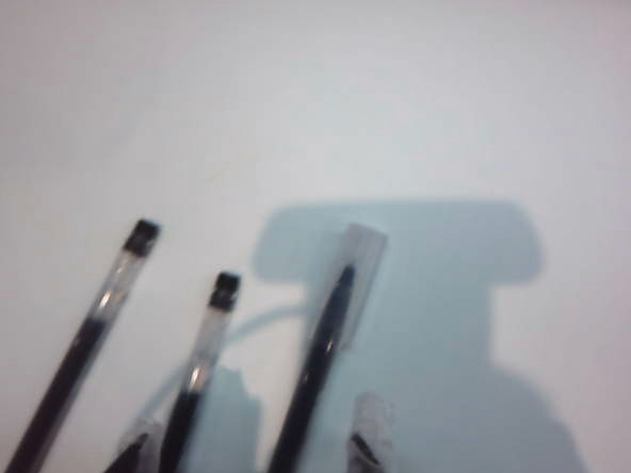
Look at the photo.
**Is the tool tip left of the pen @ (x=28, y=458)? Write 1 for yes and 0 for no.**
0

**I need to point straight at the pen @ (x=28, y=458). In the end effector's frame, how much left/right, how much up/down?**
left by 7.8 centimetres and down by 5.6 centimetres

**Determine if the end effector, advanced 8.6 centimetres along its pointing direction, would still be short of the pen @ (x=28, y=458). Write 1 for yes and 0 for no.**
0

